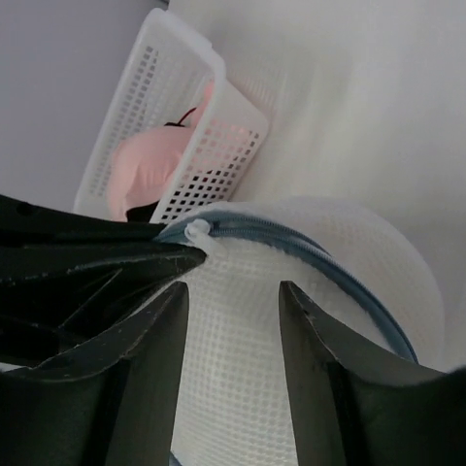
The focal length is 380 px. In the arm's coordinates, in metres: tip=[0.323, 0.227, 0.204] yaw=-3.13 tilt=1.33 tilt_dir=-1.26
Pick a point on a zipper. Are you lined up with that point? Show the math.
Zipper: pixel (198, 230)
Spot straight below the gripper: (439, 318)
Gap right in the picture ≈ -0.024 m
Gap up in the picture ≈ 0.029 m
Picture right, in the arm's axes = (cos(yaw), sin(yaw)) = (cos(-3.13), sin(-3.13)) = (-1.000, -0.012)
Picture up, in the arm's axes = (-sin(yaw), cos(yaw)) = (0.012, -1.000)
Move = gap right · picture right + gap up · picture up = -0.024 · (-1.000, -0.012) + 0.029 · (0.012, -1.000) = (0.024, -0.029) m
Goal = tip + move = (0.323, 0.227) + (0.024, -0.029) = (0.347, 0.198) m
Distance to move = √(0.024² + (-0.029)²) = 0.038 m
Lined up (within 0.02 m)? 0.038 ≥ 0.02, so no
